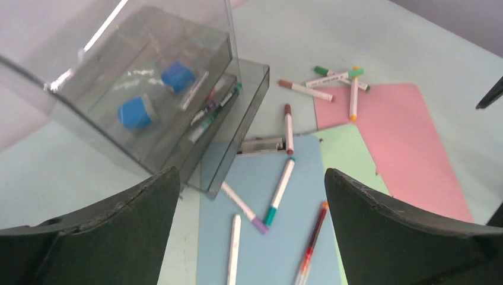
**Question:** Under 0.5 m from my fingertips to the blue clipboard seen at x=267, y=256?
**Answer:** yes

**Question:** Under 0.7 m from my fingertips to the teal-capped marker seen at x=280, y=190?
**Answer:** yes

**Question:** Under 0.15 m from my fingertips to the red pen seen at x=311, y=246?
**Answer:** no

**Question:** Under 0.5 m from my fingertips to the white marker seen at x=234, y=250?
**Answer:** yes

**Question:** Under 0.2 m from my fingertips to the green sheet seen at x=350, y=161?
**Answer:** no

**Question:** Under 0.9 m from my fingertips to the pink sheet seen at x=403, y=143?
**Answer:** yes

